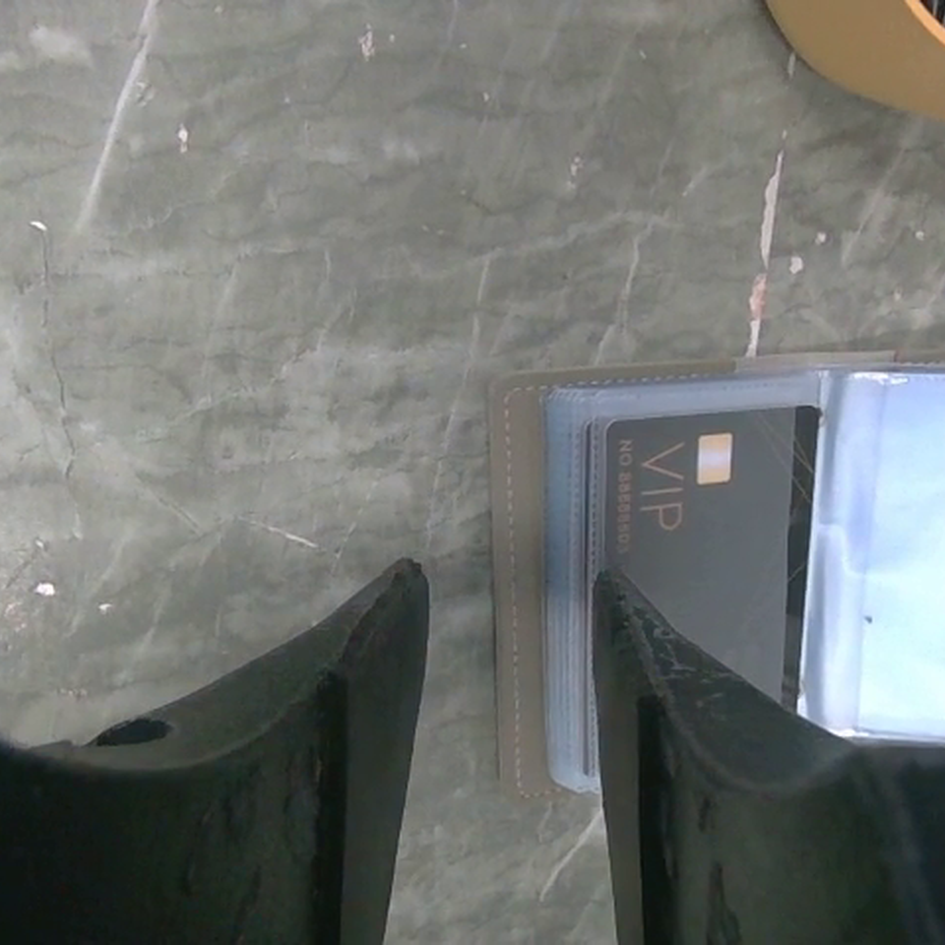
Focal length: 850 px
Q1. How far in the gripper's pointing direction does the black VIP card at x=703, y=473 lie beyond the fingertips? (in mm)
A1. 40

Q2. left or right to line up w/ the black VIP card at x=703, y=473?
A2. right

